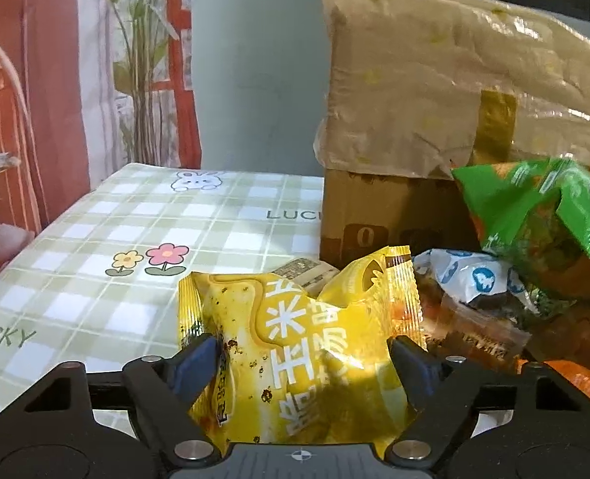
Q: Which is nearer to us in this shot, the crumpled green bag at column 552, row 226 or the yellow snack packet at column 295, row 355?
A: The yellow snack packet is closer.
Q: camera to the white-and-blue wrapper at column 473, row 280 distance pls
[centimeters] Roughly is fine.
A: Close to 19 cm.
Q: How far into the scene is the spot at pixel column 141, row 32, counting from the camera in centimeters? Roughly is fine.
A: About 56 cm from the camera.
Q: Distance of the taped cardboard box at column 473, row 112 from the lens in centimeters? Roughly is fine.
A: Around 23 cm.
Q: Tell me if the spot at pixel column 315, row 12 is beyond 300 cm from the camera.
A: nope
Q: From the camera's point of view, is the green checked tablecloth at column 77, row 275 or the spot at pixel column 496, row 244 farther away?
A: The green checked tablecloth at column 77, row 275 lies farther out.
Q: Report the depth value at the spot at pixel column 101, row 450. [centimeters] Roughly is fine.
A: It's 5 cm away.
